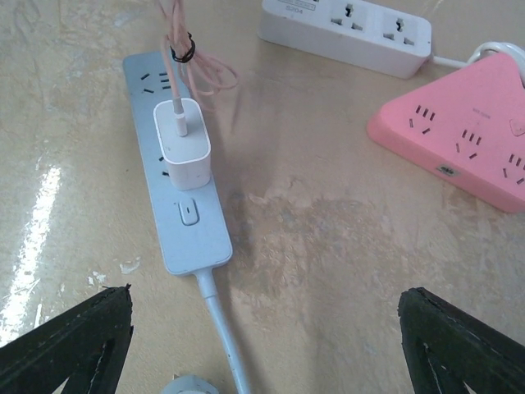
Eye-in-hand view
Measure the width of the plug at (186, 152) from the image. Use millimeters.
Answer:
27
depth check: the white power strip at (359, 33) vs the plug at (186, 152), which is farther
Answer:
white power strip
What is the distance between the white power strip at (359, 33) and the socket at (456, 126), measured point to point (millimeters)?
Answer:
117
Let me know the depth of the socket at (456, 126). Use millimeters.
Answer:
258
